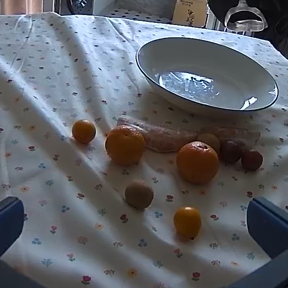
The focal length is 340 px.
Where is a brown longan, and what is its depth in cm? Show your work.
Pixel: (139, 194)
Edges: (125, 190), (152, 201)
Span in pixels = √((152 − 125)² + (201 − 190)²) = 29 px
Physical span ≈ 2.6 cm
Distance from the camera = focal length × physical span / span in pixels = 340 × 2.6 / 29 = 30.5 cm
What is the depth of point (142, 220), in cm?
28.8
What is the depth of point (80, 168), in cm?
32.7
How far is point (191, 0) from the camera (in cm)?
255.2
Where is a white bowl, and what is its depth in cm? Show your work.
Pixel: (259, 75)
Edges: (135, 56), (275, 100)
Span in pixels = √((275 − 135)² + (100 − 56)²) = 147 px
Physical span ≈ 20.4 cm
Distance from the camera = focal length × physical span / span in pixels = 340 × 20.4 / 147 = 47.2 cm
